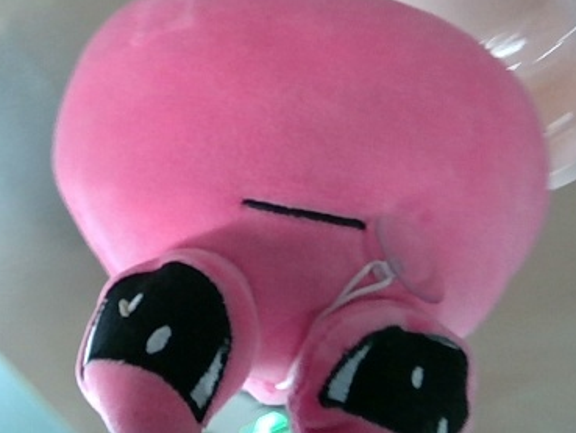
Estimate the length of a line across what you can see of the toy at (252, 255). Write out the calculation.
Real span ≈ 12.7 cm
Edges: (92, 250), (518, 264)
Apparent span = √((518 - 92)² + (264 - 250)²) = 426 px
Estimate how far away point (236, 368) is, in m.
0.14
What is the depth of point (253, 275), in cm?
16.1
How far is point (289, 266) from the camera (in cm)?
16.2
